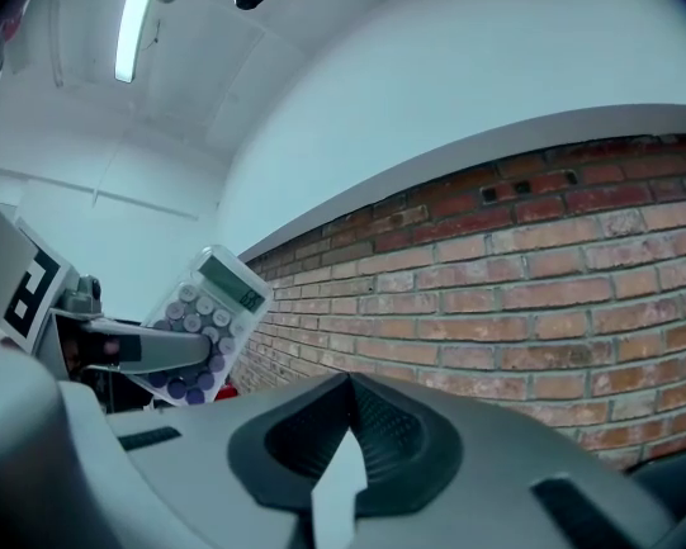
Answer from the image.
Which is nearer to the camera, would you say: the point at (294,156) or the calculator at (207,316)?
the calculator at (207,316)
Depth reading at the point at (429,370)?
37.4cm
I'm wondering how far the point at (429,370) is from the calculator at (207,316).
42.3cm
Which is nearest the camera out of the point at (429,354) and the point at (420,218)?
the point at (429,354)
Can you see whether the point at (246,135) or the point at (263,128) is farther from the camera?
the point at (246,135)
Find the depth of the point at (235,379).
120.0cm
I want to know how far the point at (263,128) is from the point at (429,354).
194.7cm
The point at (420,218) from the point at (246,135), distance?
247.5cm
